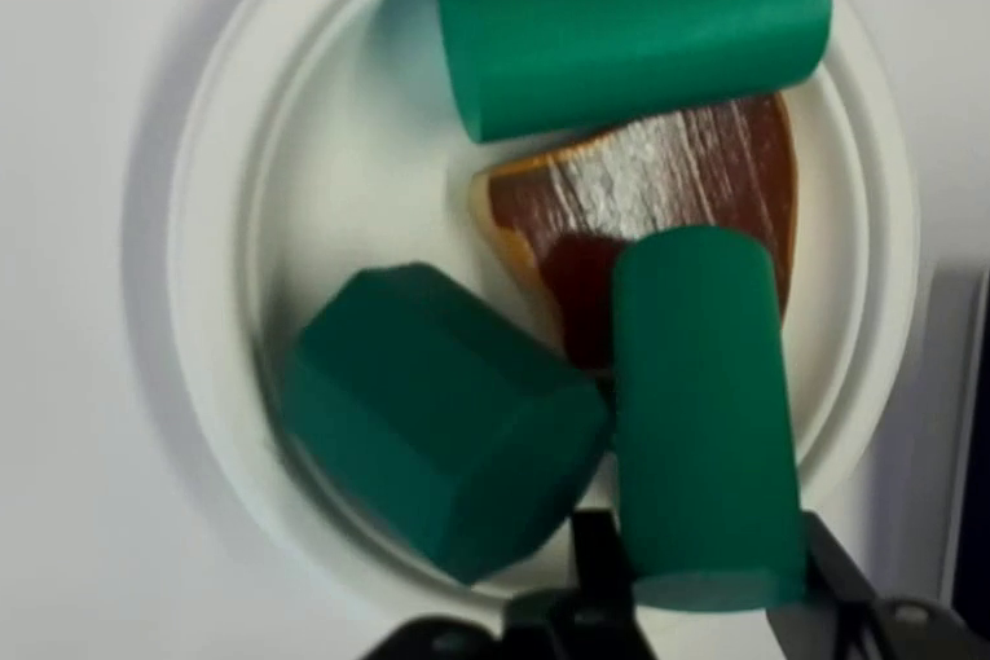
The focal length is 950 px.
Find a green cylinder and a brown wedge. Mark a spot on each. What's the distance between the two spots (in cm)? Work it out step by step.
Green cylinder: at (705, 388), depth: about 15.1 cm
Brown wedge: at (643, 181), depth: about 17.3 cm
Offset across the image: about 4.0 cm
Depth offset = 17.3 - 15.1 = 2.2 cm
Total distance = sqrt(offset across the image^2 + depth offset^2) = sqrt(4.0^2 + 2.2^2) = 4.6 cm
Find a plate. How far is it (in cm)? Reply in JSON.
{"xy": [214, 259], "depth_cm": 16.2}
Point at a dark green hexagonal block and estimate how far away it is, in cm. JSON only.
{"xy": [448, 427], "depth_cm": 14.4}
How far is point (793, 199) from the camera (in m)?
0.19
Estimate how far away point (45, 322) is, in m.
0.16
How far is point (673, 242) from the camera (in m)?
0.16
